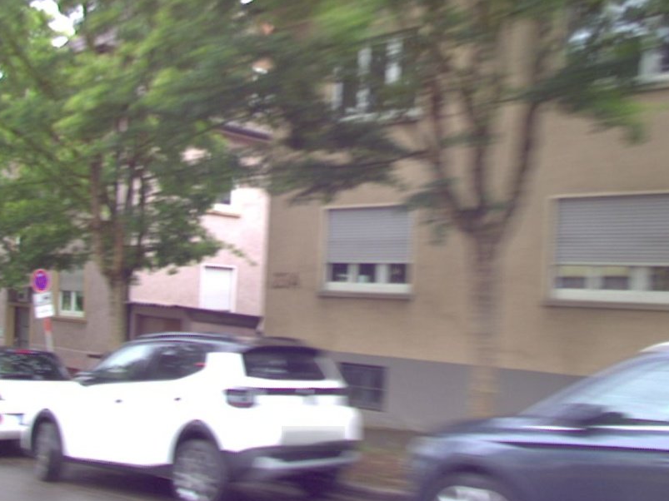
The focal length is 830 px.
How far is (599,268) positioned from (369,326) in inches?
164

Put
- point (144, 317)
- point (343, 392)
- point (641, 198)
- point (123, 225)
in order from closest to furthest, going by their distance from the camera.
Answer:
point (343, 392) → point (641, 198) → point (123, 225) → point (144, 317)

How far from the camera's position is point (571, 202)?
12175mm

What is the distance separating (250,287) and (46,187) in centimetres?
836

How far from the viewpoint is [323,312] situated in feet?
49.5

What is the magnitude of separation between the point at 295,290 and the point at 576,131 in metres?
5.94

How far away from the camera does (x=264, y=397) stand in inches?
282

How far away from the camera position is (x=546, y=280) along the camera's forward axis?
1229 cm

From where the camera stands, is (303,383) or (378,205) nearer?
(303,383)

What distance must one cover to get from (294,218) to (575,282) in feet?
17.1

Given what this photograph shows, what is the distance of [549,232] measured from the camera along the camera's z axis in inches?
483

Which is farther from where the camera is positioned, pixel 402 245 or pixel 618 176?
pixel 402 245

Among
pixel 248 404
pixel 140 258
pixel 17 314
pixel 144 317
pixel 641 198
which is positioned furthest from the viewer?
pixel 17 314

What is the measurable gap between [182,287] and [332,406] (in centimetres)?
1493

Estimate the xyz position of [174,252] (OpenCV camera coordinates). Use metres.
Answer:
(-2.83, 0.04, 14.68)

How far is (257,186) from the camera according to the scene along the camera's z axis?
412 inches

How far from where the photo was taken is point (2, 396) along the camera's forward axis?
34.6 ft

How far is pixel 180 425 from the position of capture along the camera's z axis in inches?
281

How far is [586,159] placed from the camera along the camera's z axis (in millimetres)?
12019

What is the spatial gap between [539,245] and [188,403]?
6.69 meters

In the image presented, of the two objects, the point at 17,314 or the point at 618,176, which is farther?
the point at 17,314

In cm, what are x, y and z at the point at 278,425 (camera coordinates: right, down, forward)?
(-49, 148, 711)

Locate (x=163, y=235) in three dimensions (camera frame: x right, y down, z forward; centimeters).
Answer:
(-326, -26, 1585)
